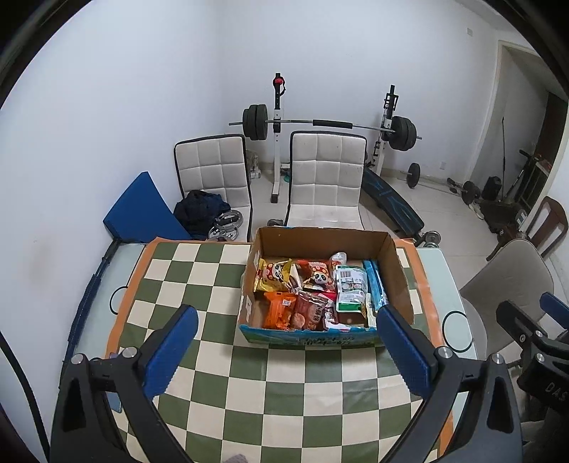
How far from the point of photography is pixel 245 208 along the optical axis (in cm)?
119.4

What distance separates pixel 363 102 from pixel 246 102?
3.631 ft

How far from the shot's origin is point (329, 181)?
1115mm

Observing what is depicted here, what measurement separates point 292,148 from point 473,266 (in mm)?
1787

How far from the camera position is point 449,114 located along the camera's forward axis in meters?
1.575

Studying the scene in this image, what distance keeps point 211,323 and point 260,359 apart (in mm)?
143

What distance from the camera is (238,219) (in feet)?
3.653

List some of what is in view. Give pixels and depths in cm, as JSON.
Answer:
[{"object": "blue stick pack", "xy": [375, 284], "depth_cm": 48.5}, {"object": "blue mat", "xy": [142, 210], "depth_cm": 71.9}, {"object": "barbell rack", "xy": [330, 123], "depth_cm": 156.1}, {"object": "checkered tablecloth", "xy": [199, 270], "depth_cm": 56.1}, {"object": "open cardboard box", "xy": [400, 274], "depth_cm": 43.0}, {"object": "orange packet", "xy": [279, 310], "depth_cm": 42.7}]

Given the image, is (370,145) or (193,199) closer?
(193,199)

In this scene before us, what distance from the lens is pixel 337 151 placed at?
1.012 metres

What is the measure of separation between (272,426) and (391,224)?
175.8 cm

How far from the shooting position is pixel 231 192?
115.0 cm

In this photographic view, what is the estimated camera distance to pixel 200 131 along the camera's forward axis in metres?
1.252

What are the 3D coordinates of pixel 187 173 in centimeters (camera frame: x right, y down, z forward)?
(-54.1, -37.0, 106.5)

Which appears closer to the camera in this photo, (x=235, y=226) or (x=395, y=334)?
(x=395, y=334)

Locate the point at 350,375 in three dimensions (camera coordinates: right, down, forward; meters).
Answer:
(0.134, 0.278, 0.378)

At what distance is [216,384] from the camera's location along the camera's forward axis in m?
0.365

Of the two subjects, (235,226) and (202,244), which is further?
(235,226)
